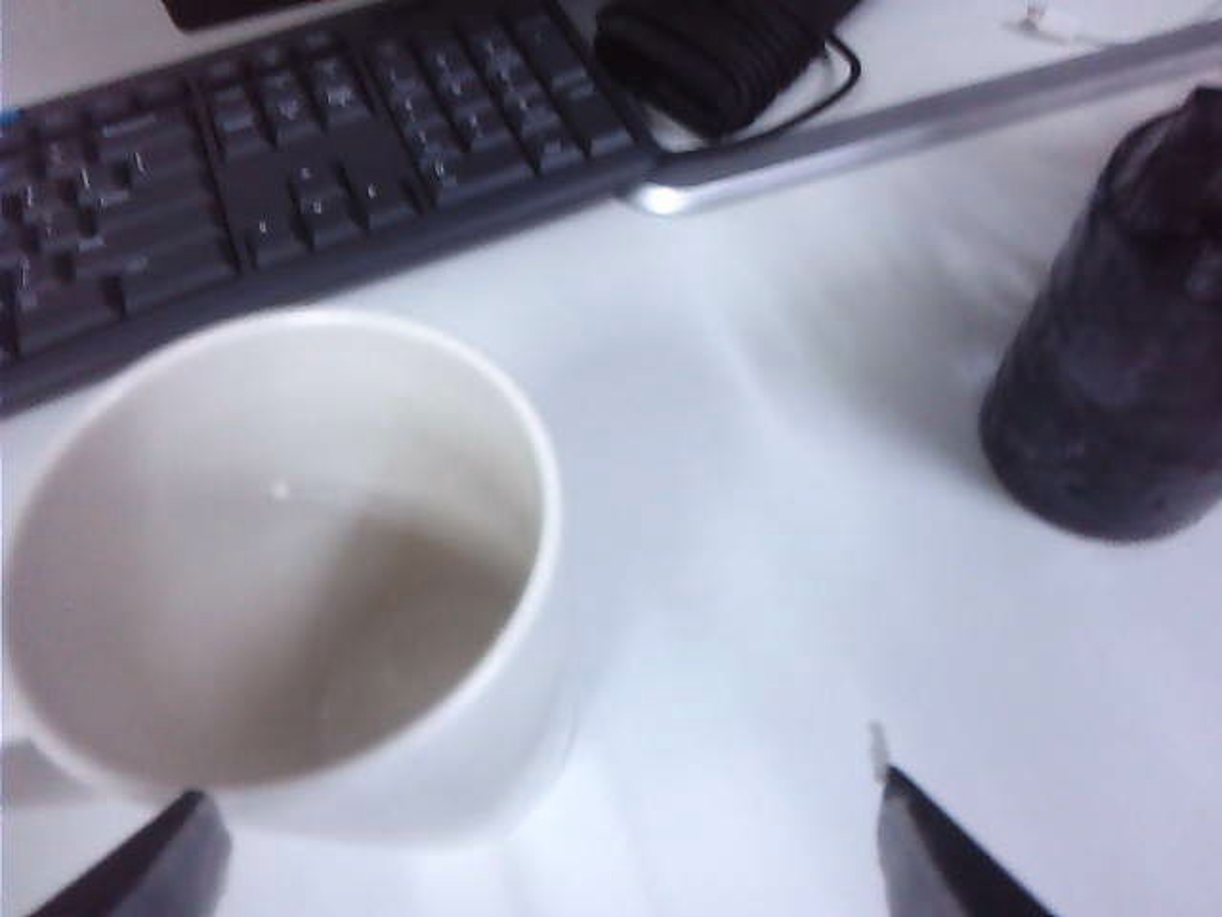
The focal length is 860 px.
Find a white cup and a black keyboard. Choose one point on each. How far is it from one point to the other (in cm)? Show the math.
White cup: at (281, 553), depth ≈ 19.4 cm
Black keyboard: at (298, 163), depth ≈ 31.1 cm
Offset across the image ≈ 13.3 cm
Depth offset = 31.1 - 19.4 = 11.7 cm
Straight-line distance = √(offset across the image² + depth offset²) = √(13.3² + 11.7²) = 17.7 cm
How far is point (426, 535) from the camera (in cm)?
20.7
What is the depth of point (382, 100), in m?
0.328
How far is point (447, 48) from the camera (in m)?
0.336
